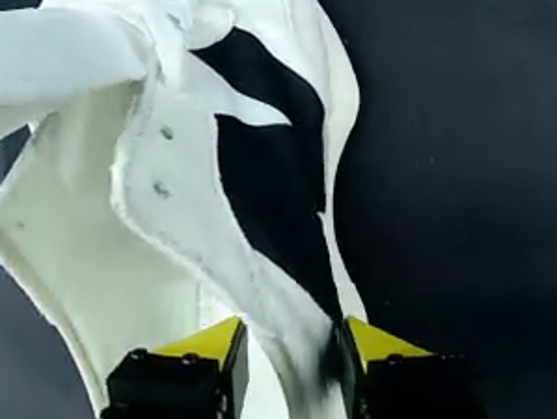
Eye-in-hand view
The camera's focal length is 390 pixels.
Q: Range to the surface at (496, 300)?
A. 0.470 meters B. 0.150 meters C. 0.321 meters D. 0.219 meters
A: B. 0.150 meters
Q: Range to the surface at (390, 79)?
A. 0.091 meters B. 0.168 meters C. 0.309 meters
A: B. 0.168 meters
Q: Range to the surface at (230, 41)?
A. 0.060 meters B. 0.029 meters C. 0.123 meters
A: C. 0.123 meters
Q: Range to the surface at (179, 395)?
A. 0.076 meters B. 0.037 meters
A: A. 0.076 meters
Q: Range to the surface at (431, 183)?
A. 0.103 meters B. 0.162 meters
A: B. 0.162 meters
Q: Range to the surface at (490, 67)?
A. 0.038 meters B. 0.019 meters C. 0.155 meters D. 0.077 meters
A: C. 0.155 meters
